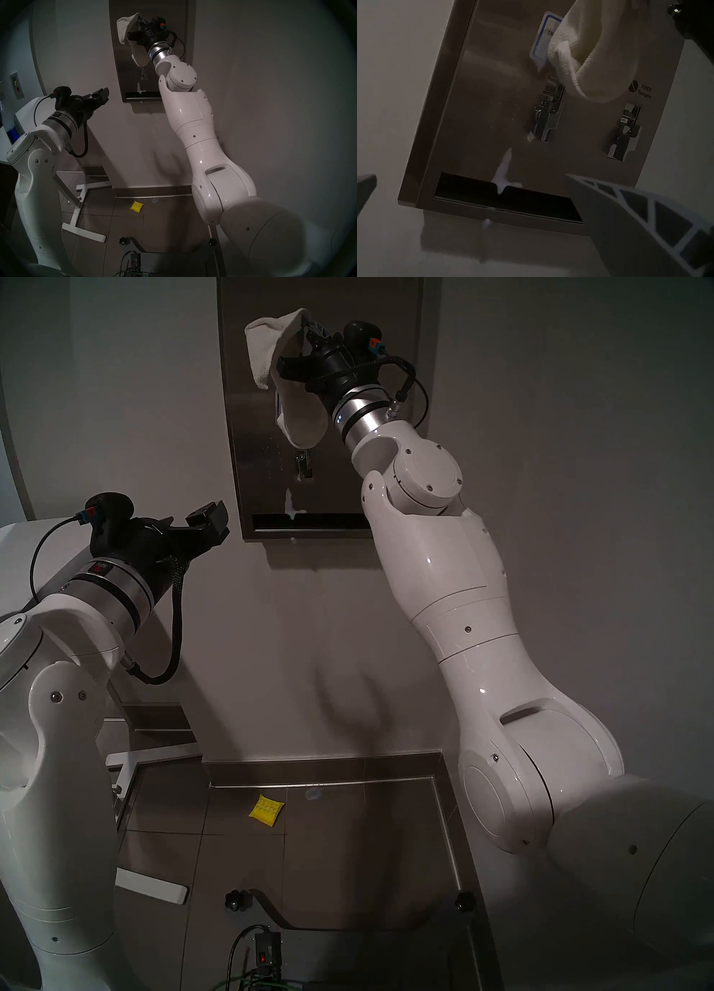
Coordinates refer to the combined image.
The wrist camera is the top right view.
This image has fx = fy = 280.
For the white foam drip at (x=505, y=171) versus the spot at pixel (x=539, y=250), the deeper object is the spot at pixel (x=539, y=250).
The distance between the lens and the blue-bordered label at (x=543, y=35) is 32.6 cm.
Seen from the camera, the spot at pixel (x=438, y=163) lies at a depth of 32.1 cm.
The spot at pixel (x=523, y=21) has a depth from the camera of 31.2 cm.
